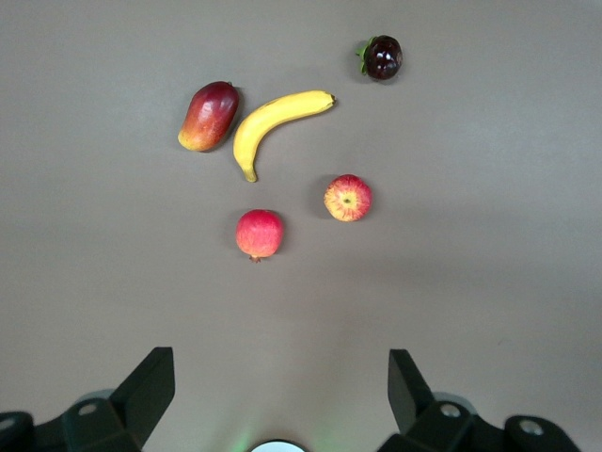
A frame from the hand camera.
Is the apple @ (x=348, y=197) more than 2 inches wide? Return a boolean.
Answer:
True
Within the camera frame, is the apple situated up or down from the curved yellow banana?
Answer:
down
